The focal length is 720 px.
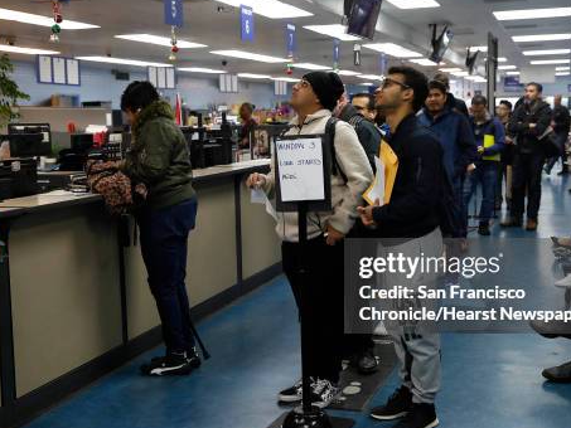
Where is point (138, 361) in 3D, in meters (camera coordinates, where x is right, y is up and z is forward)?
(-0.86, -0.87, 4.20)

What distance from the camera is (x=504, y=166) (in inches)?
427

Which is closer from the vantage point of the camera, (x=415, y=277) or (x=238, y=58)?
(x=415, y=277)

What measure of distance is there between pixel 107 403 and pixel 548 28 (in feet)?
42.5

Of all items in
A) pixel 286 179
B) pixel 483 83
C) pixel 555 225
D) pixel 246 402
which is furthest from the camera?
pixel 483 83

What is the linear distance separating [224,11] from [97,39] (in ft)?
13.5

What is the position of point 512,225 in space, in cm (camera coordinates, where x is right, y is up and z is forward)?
(267, -14, 850)

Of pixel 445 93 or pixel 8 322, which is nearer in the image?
pixel 8 322

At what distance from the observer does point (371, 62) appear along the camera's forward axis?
68.9 feet

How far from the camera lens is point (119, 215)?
3799 mm

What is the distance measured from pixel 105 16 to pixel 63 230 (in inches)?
322

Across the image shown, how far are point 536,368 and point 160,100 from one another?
8.28ft

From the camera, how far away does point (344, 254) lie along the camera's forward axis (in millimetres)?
3257

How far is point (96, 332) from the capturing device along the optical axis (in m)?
3.90

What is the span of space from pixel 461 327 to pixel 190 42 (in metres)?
11.3

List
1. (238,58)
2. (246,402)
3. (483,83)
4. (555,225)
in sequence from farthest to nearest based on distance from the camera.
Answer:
(483,83) > (238,58) > (555,225) > (246,402)

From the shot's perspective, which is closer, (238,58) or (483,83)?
(238,58)

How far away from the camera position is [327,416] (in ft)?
10.5

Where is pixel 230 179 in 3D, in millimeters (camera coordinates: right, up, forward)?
(-420, 263, 5420)

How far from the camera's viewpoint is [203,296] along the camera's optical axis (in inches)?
198

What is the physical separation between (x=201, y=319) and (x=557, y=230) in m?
4.78

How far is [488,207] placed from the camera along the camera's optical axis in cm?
794

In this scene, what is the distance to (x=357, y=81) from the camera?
29.5m
